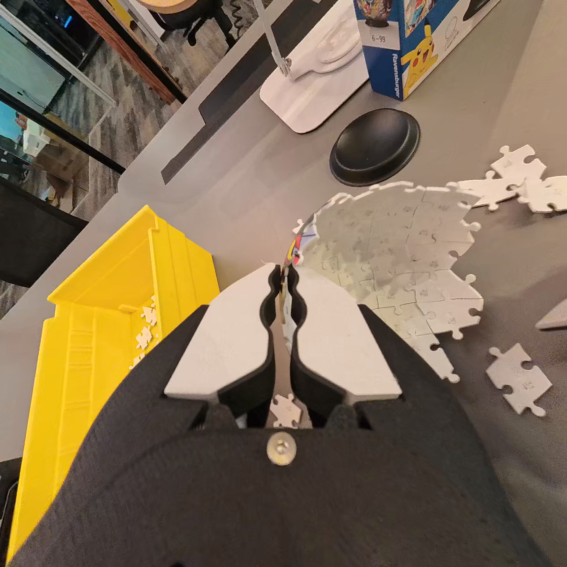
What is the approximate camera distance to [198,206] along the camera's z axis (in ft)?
1.260

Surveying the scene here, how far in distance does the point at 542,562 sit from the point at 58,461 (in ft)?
1.229

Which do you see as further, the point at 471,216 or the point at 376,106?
the point at 376,106

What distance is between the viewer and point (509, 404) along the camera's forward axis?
154 millimetres

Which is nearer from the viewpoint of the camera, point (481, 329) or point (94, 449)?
point (94, 449)

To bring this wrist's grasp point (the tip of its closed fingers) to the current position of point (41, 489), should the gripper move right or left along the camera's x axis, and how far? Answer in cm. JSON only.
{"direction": "left", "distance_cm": 23.5}

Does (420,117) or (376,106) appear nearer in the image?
(420,117)

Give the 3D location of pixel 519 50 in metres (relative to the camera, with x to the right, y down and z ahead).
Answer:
(0.207, -0.205, 0.209)

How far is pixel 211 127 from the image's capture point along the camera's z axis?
0.432m

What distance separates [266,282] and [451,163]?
21.6 cm

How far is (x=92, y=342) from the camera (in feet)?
1.077

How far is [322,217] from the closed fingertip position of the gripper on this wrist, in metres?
0.038

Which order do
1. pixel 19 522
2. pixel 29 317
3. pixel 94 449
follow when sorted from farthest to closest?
pixel 29 317 → pixel 19 522 → pixel 94 449

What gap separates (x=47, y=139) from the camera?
2.751 m

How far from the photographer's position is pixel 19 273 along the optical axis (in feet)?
3.067

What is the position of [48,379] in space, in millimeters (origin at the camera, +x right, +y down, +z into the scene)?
(-272, 111, 276)

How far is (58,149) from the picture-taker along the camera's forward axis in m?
2.883

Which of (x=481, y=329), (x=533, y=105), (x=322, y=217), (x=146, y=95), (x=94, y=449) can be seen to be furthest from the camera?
(x=146, y=95)

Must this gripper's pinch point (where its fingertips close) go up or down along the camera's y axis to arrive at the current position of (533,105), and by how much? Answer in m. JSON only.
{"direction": "up", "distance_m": 0.133}

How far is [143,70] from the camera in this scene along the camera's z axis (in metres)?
1.973

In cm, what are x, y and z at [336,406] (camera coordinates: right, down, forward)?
(1.4, 3.3, 6.4)

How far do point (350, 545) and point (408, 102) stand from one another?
1.102ft

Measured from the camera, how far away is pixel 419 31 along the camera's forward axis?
20.6 cm

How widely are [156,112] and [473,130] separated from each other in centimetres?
298.8

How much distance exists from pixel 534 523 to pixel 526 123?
0.907 ft

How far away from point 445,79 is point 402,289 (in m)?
0.223

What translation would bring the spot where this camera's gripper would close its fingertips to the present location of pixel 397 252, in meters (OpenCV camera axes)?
(0.085, -0.013, 0.036)
